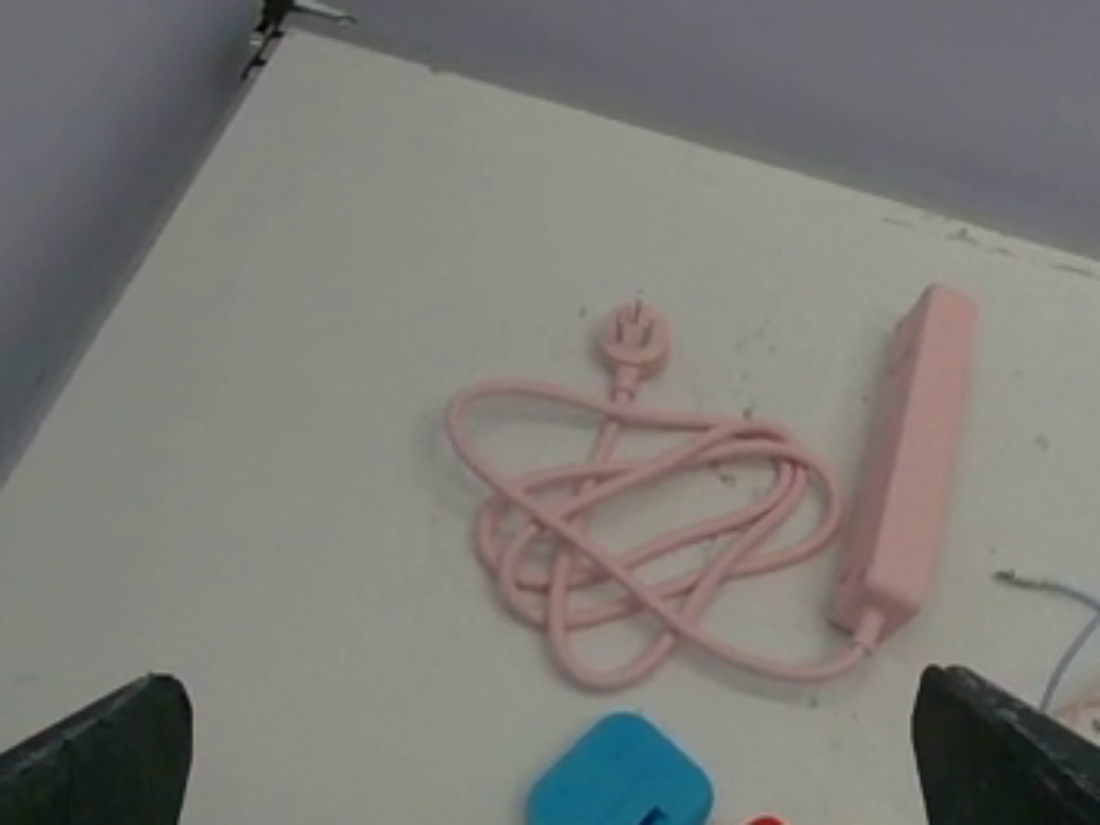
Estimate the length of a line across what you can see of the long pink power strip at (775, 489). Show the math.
True size ≈ 21.5 cm
Edge pixels: (480, 507), (950, 479)
Size in pixels = √((950 − 480)² + (507 − 479)²) = 471 px
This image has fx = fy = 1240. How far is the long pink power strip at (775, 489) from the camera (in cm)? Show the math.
Distance = focal length × true size ÷ size in pixels = 1240 × 21.5 ÷ 471 = 56.6 cm
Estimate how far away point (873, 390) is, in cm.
64.7
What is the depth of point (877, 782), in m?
0.517
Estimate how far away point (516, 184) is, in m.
0.685
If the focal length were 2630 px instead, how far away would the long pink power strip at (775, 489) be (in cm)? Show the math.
Distance = focal length × true size ÷ size in pixels = 2630 × 21.5 ÷ 471 = 120.1 cm
